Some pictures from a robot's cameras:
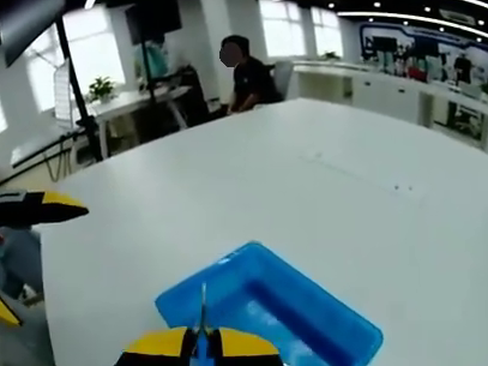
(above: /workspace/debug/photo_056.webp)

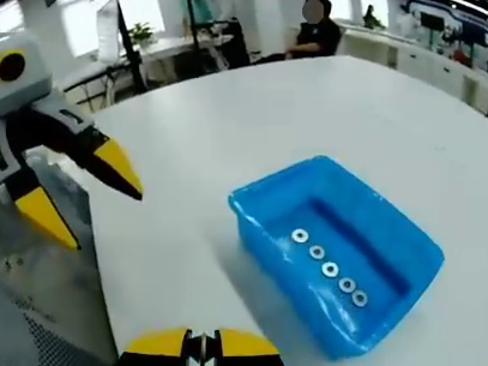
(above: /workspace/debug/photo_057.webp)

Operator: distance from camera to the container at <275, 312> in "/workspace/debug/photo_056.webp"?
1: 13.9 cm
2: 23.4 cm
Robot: 2
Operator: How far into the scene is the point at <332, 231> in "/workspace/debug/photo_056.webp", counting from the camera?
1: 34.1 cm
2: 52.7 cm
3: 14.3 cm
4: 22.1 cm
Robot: 1
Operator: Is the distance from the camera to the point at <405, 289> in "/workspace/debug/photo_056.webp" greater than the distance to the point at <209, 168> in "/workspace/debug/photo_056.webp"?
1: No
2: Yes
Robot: 1
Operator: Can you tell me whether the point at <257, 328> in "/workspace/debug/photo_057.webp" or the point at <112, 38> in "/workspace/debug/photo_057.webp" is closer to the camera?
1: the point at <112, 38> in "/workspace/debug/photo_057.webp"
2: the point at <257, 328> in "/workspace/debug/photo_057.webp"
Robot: 2
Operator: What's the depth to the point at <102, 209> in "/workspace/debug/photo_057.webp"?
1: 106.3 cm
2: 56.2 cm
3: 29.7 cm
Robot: 3
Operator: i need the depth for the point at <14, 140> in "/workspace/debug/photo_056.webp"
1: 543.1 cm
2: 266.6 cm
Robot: 2
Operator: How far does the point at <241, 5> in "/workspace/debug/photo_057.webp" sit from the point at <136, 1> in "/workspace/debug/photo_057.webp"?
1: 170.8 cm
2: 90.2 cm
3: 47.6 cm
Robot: 1
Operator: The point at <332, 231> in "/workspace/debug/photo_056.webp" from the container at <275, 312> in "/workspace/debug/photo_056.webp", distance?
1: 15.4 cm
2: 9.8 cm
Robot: 1
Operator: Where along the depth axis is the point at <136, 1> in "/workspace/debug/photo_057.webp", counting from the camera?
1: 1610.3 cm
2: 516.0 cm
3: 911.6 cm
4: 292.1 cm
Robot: 4
